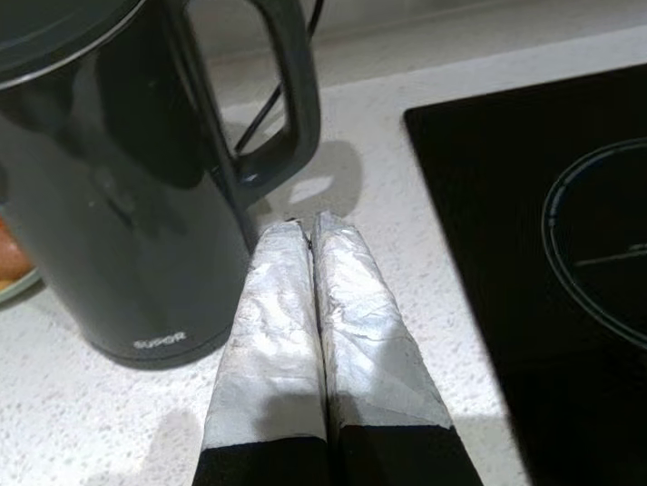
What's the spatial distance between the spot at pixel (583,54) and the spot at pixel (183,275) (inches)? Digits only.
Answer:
16.4
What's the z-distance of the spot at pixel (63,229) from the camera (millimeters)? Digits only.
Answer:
274
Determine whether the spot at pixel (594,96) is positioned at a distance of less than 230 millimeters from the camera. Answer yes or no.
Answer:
no
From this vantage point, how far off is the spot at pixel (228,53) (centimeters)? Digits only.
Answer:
52.1
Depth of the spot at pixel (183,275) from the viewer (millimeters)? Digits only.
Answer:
335
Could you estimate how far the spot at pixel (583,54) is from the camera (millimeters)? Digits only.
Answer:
551
